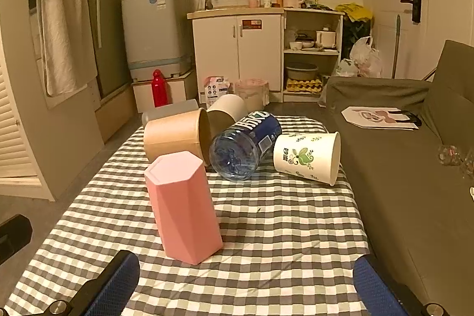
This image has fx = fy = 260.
To shift the view from the white cup near (x=304, y=156) toward the brown paper cup near (x=186, y=131), should the camera pan left or right?

left

Suppose the white cup near (x=304, y=156) and the brown paper cup near (x=186, y=131) swapped positions. From the camera's view, which side of the white cup near (x=304, y=156) would the brown paper cup near (x=186, y=131) sit on, right or left?

right

